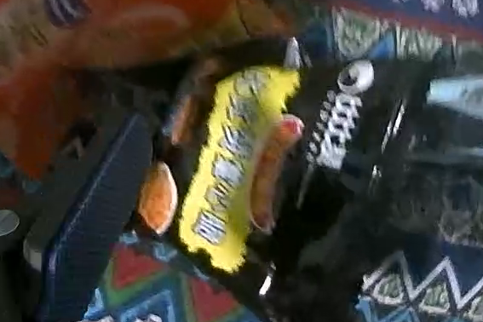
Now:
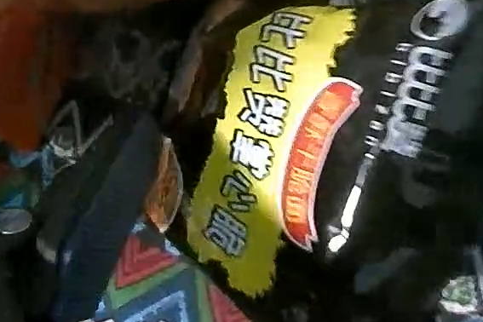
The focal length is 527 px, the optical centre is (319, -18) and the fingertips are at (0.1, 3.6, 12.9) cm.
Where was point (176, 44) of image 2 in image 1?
[165, 94]
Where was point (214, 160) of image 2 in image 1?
[200, 176]
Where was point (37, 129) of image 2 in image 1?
[46, 160]
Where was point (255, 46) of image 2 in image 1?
[230, 94]
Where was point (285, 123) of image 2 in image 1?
[251, 148]
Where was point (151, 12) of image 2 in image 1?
[143, 69]
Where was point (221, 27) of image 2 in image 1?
[204, 81]
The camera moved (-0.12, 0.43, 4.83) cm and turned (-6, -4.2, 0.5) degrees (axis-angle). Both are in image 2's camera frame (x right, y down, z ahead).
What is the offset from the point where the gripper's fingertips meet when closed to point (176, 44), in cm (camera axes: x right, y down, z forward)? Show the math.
Match in image 1: (165, 94)
Lens distortion: too large to triangulate
Estimated depth ~ 16.9 cm
Right of the camera ~ -4.7 cm
Down from the camera ~ 2.1 cm
Offset = (right, down, depth) - fingertips = (-4.7, 2.1, 16.9) - (0.1, 3.6, 12.9) = (-4.8, -1.5, 4.0) cm
Would closing now pinch that exact spot? no
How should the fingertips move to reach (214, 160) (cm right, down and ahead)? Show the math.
Match in image 1: (200, 176)
Lens distortion: too large to triangulate
Estimated depth ~ 11.0 cm
Right of the camera ~ -2.3 cm
Down from the camera ~ 3.9 cm
Offset = (right, down, depth) - fingertips = (-2.3, 3.9, 11.0) - (0.1, 3.6, 12.9) = (-2.4, 0.3, -1.9) cm
Would closing now pinch that exact spot? maybe
